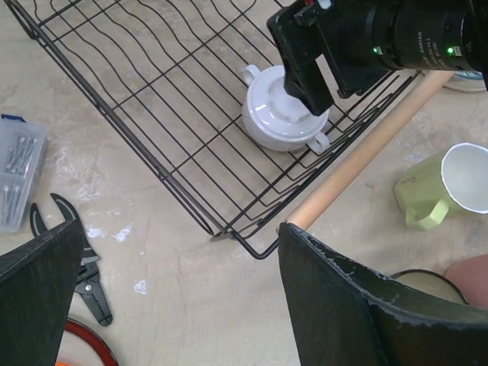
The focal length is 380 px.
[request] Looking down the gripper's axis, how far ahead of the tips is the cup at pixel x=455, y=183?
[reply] About 20.2 centimeters.
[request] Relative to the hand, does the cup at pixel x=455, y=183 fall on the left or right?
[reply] Right.
